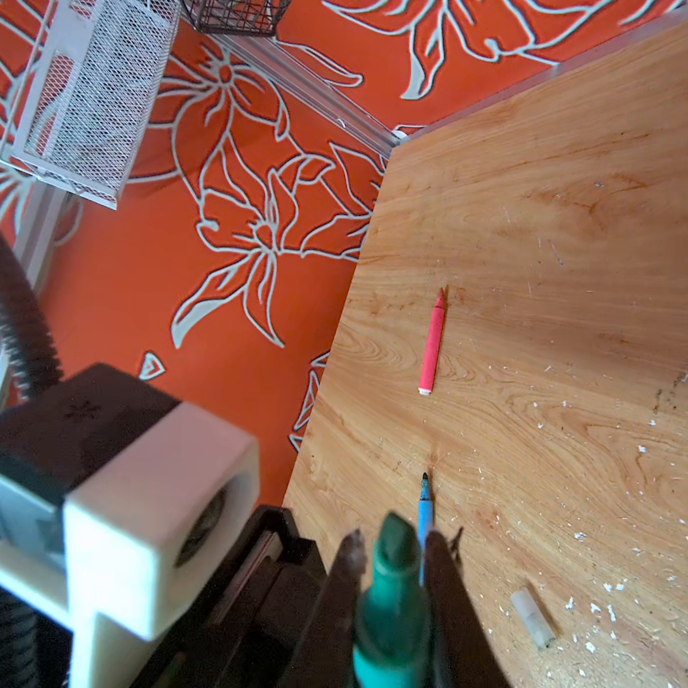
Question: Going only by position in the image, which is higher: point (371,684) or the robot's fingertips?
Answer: the robot's fingertips

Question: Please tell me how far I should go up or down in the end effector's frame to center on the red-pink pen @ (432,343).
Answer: down by 13.0 cm

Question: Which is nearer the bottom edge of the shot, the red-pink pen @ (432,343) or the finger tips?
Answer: the finger tips

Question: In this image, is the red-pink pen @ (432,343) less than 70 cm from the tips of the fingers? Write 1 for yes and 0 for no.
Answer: 1

